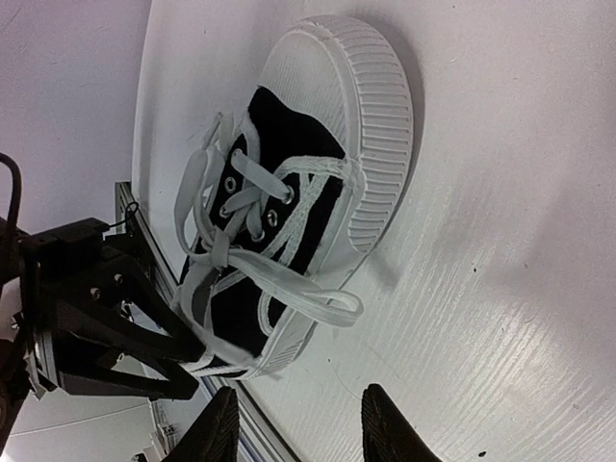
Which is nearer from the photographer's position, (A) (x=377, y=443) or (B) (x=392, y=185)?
(A) (x=377, y=443)

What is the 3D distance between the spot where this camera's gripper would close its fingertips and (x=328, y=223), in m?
0.073

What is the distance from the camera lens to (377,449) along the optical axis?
0.073 m

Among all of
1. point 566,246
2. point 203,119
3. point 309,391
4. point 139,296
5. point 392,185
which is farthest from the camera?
point 203,119

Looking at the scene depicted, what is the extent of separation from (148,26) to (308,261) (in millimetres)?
625

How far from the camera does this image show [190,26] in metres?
0.337

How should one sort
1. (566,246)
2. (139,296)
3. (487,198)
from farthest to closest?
(139,296), (487,198), (566,246)

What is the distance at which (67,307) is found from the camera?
129 millimetres

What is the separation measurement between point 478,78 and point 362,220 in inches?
3.16

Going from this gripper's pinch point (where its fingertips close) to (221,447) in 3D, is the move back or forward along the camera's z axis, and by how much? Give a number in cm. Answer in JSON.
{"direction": "back", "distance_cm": 2.2}

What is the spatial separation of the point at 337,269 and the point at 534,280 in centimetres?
9.1

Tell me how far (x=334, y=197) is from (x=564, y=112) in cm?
9.8

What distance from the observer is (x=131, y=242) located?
1.849 feet

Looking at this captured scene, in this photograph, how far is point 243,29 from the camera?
24.3 cm

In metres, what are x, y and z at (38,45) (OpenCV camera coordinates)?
(-0.495, -0.350, 0.416)

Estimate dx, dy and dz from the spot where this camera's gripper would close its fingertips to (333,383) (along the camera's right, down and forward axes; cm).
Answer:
(1.9, 5.1, 11.4)

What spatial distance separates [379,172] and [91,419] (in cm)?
200.4

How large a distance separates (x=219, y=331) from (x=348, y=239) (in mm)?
95

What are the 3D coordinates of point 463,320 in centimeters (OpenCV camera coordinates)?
(7.2, 3.9, 13.2)

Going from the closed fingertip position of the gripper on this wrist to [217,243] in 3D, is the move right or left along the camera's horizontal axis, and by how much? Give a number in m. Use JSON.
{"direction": "left", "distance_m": 0.044}

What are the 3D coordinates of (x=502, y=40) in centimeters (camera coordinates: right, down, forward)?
(8.0, -7.6, 9.9)

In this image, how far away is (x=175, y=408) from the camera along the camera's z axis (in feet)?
1.959

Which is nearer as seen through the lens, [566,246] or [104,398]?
[566,246]

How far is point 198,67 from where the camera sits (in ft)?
1.056

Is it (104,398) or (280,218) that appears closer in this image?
(280,218)

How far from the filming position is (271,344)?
189 mm

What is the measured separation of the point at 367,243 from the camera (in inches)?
6.13
